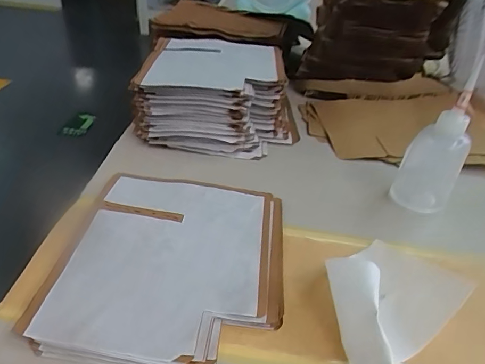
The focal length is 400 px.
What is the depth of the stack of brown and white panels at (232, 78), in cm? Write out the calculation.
Endpoints: (129, 85), (290, 108)
True size ≈ 27.2 cm
Apparent size = √((290 − 129)² + (108 − 85)²) = 163 px
Depth = focal length × true size ÷ apparent size = 400 × 27.2 ÷ 163 = 66.7 cm
